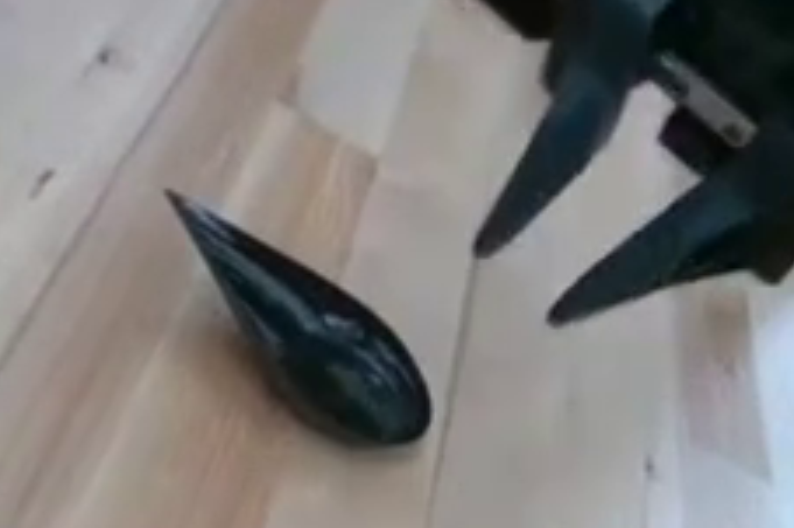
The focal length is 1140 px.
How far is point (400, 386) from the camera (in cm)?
32.9
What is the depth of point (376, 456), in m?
0.328
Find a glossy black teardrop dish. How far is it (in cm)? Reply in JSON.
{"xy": [344, 375], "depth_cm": 31.8}
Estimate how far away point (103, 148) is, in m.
0.359
